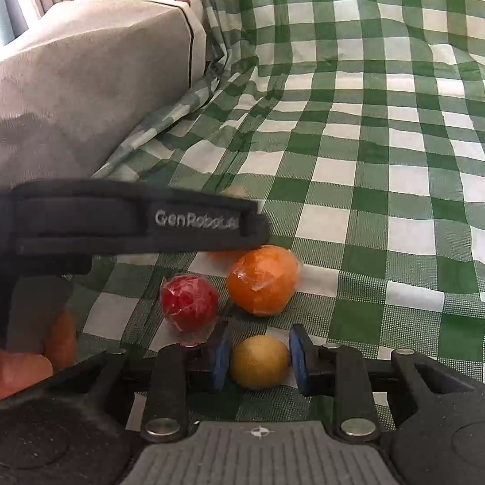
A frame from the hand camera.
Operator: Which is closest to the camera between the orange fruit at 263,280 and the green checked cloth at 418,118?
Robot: the orange fruit
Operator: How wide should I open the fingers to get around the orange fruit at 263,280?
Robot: approximately 0.035 metres
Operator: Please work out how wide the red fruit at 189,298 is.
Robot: approximately 0.031 metres
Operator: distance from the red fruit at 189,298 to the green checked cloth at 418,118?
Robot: approximately 0.289 metres
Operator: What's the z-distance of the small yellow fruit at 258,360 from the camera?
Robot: approximately 0.132 metres
